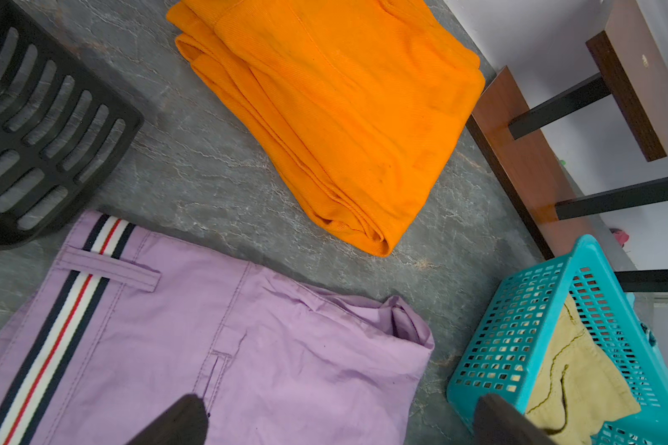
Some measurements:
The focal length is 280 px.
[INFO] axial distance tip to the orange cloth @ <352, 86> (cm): 26.3
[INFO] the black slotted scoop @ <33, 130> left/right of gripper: left
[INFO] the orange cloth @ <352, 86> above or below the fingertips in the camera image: above
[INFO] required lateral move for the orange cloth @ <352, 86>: right
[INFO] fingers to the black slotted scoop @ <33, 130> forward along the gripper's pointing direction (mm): 139
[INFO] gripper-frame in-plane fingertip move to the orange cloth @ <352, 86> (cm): right by 2.0 and up by 9.6
